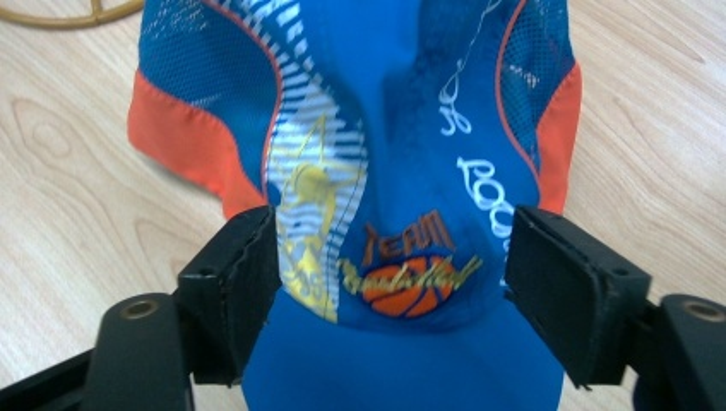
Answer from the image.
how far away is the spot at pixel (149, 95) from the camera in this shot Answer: approx. 14.9 centimetres
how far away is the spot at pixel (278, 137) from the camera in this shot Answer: approx. 12.0 centimetres
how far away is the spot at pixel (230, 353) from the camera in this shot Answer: approx. 6.9 centimetres
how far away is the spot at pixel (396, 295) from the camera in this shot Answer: approx. 11.2 centimetres
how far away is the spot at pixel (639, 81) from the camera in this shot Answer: approx. 21.0 centimetres
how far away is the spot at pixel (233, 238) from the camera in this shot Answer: approx. 8.0 centimetres
